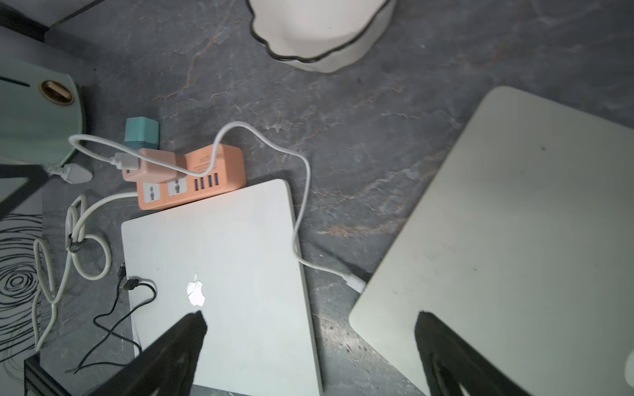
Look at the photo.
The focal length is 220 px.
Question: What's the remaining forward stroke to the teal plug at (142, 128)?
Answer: 247 millimeters

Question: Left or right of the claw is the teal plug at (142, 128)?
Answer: left

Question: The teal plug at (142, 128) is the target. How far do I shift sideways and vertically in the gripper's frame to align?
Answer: left by 234 millimeters, up by 31 millimeters

